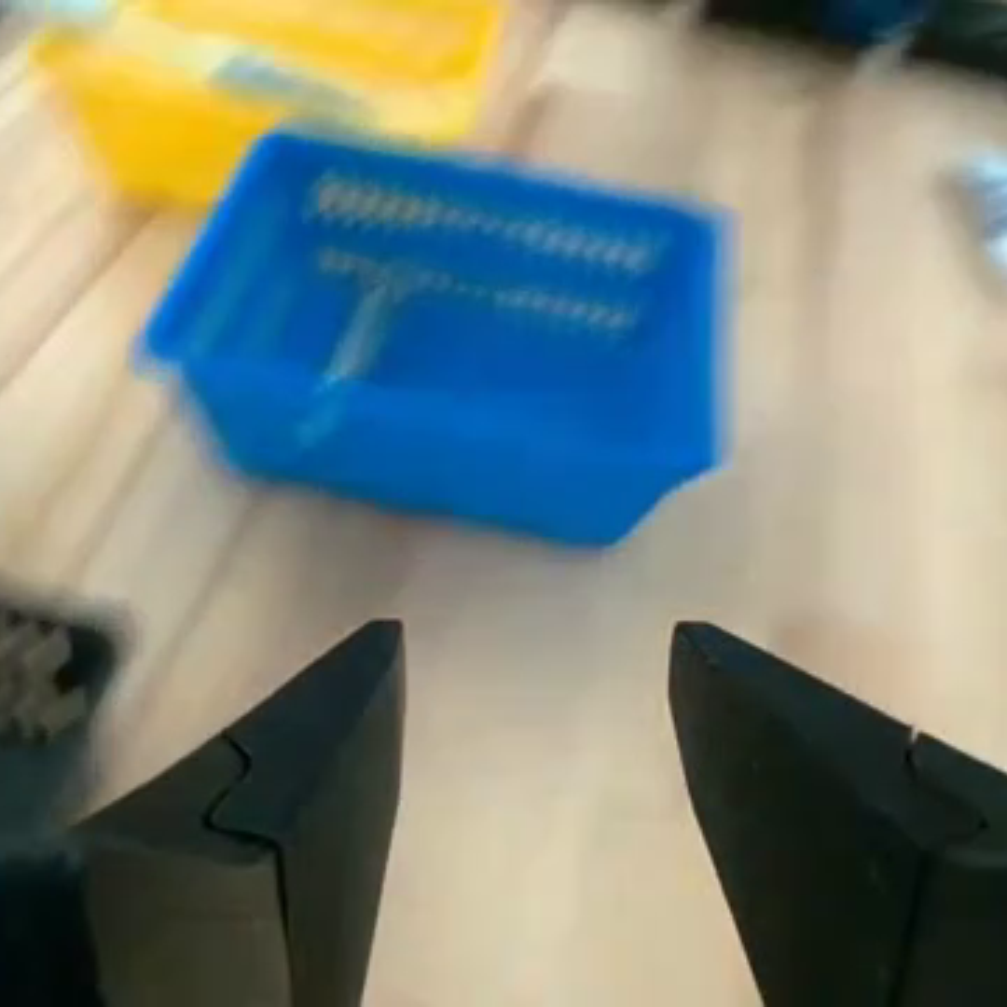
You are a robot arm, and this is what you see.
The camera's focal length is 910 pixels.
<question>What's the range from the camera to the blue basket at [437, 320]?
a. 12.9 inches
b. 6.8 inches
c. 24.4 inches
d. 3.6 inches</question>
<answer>a.</answer>
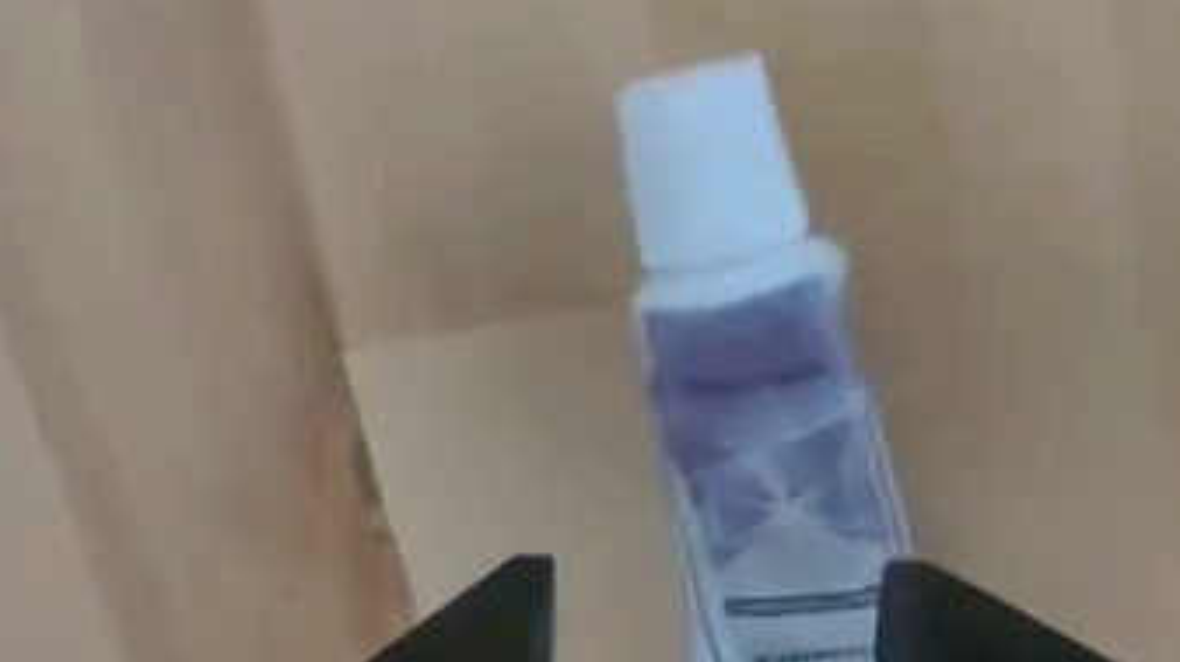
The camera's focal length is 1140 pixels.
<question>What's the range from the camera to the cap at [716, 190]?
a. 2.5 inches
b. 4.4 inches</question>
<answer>b.</answer>
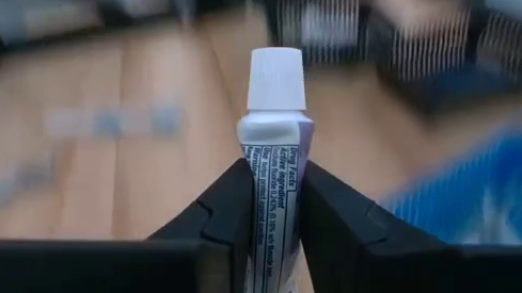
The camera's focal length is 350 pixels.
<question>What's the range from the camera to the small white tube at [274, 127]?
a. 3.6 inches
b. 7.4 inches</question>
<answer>a.</answer>
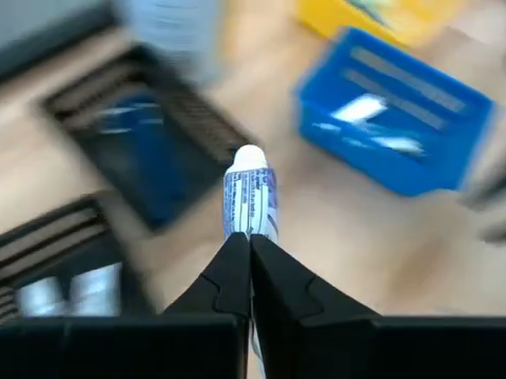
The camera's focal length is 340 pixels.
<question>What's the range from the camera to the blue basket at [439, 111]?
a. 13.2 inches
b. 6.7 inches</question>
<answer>a.</answer>
